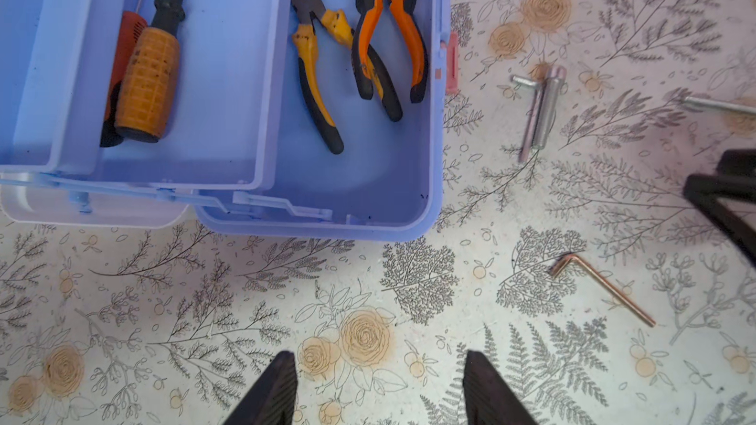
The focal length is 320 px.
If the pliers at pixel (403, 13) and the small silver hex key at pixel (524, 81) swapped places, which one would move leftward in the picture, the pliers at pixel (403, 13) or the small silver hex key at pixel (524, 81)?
the small silver hex key

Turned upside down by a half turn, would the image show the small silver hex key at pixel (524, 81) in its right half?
no

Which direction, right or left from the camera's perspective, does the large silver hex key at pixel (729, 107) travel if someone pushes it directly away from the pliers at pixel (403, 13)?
right

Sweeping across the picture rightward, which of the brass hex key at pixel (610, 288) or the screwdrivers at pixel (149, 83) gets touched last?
the brass hex key

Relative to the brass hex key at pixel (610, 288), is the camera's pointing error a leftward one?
yes

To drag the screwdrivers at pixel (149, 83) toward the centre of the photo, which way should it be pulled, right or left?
right

